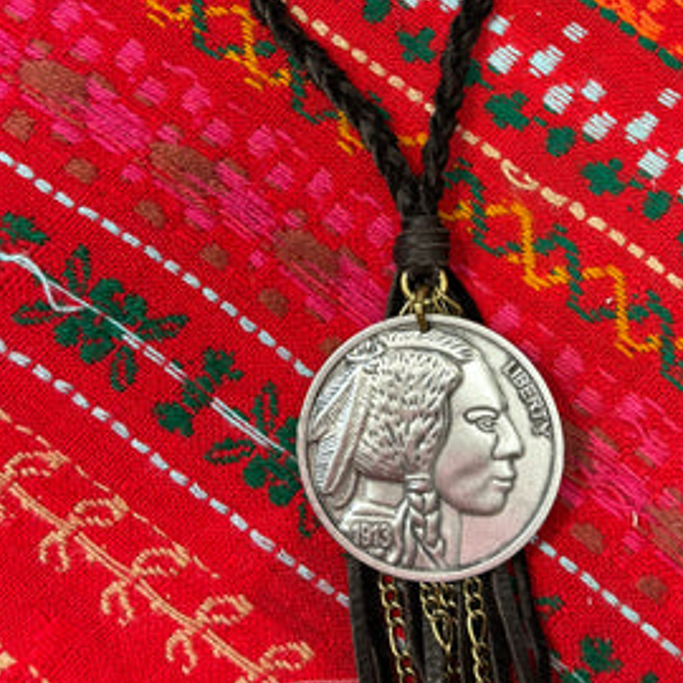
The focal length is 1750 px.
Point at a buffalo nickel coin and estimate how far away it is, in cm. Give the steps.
Pixel: (431, 449)
Edge pixels: (342, 345), (517, 550)
Size in pixels = √((517 - 342)² + (550 - 345)²) = 270 px
Actual size ≈ 4.8 cm
Depth = focal length × actual size / size in pixels = 1750 × 4.8 / 270 = 31.1 cm
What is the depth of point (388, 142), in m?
0.317
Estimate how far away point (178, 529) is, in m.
0.322
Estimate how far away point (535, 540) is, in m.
0.319
